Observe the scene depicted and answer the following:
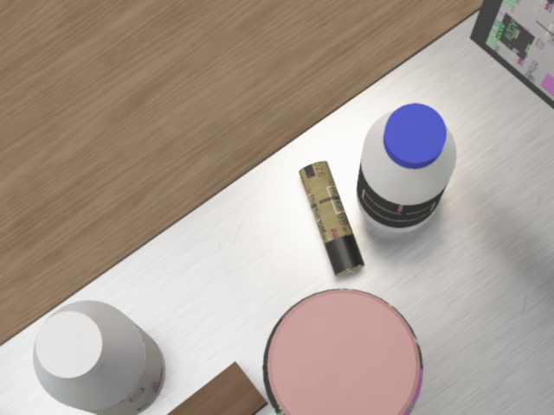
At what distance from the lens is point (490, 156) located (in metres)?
0.751

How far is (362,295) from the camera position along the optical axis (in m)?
0.637

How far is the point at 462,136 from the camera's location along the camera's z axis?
0.754 meters

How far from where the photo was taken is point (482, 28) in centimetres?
60.3

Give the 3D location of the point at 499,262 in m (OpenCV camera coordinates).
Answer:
(0.128, 0.032, 0.738)

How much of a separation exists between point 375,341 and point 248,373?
0.392ft

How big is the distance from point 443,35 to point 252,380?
9.22 inches

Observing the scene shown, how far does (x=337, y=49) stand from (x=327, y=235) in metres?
0.904

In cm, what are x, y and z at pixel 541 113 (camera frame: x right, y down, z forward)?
(15.6, -5.5, 75.6)

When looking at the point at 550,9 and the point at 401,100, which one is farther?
the point at 401,100

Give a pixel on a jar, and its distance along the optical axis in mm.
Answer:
(342, 357), 631 mm

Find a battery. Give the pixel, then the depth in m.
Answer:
(331, 218), 0.727 m

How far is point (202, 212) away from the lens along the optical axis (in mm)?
749

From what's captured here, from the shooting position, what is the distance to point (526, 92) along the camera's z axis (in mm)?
758

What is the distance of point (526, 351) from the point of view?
72.7 centimetres

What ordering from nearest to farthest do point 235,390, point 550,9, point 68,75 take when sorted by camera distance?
point 550,9 < point 235,390 < point 68,75

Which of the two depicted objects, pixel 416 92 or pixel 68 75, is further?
pixel 68 75

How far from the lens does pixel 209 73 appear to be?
63.07 inches

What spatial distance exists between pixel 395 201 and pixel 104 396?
17.9 cm
